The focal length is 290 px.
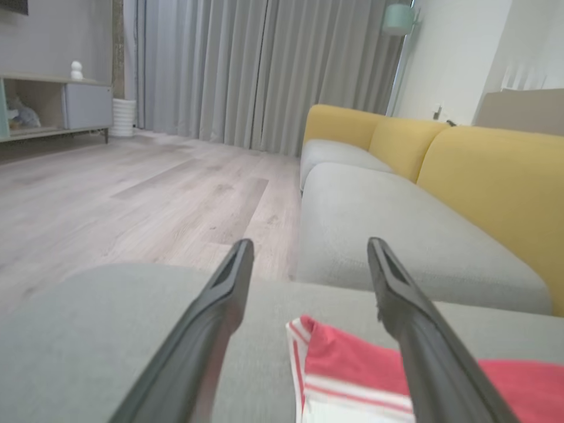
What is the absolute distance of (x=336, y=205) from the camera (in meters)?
0.840

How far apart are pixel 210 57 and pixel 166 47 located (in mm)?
494

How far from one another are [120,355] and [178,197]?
1.501 m

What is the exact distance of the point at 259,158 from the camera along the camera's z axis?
122.64 inches

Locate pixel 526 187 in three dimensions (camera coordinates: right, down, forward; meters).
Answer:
(0.728, -0.073, 0.779)

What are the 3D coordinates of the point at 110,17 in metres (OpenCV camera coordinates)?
(-1.615, -1.832, 2.843)

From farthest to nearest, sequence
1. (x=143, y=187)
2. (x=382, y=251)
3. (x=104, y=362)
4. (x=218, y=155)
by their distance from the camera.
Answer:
(x=218, y=155)
(x=143, y=187)
(x=104, y=362)
(x=382, y=251)

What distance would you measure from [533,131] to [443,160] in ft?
1.262

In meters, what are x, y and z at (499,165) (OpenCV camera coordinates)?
(0.746, -0.161, 0.914)

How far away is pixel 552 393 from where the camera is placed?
0.220 meters

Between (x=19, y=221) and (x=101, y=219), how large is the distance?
11.09 inches

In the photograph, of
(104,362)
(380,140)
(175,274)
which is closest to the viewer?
(104,362)

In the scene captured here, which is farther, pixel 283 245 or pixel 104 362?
pixel 283 245

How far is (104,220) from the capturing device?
1297mm

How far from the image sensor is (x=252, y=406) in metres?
0.218

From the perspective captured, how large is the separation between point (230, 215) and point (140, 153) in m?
1.399

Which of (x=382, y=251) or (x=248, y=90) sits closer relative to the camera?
(x=382, y=251)

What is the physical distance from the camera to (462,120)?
1712mm

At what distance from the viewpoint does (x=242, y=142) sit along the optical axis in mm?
3612

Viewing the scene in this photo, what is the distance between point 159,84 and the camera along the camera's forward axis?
3.466 metres

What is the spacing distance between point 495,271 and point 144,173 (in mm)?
2043

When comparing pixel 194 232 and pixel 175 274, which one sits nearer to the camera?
pixel 175 274

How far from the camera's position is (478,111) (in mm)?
1579
